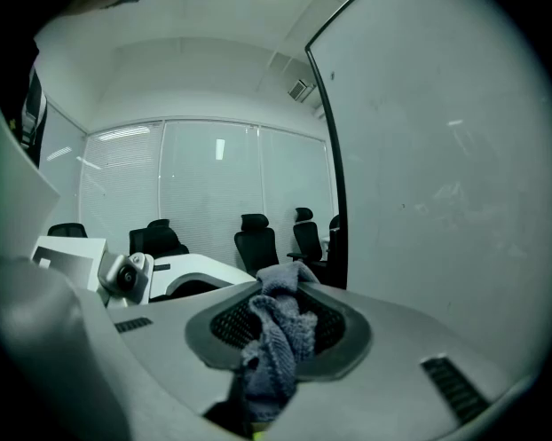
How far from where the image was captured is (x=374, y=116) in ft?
0.502

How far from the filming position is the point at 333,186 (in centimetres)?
195.6

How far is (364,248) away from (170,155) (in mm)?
1734

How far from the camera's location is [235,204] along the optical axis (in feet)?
4.690

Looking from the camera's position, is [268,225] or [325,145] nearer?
[268,225]

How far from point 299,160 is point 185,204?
1.525m

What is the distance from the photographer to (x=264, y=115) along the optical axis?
150.7cm

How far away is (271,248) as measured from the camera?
4.764ft

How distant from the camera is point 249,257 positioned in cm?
124.4

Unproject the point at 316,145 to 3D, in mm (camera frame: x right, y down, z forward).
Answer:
(628, -1175, 1863)

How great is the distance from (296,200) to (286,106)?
1.432 m

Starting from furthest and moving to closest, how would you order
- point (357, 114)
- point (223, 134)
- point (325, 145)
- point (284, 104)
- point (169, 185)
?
point (325, 145)
point (284, 104)
point (223, 134)
point (169, 185)
point (357, 114)

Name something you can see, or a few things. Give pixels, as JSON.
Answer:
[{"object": "cloth", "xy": [276, 332]}]

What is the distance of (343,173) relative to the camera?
230mm

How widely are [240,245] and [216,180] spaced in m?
0.742

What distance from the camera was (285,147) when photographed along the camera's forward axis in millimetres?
1650

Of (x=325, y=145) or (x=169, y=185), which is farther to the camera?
(x=325, y=145)

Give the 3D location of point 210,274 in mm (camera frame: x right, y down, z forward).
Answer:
(-52, 43, 97)
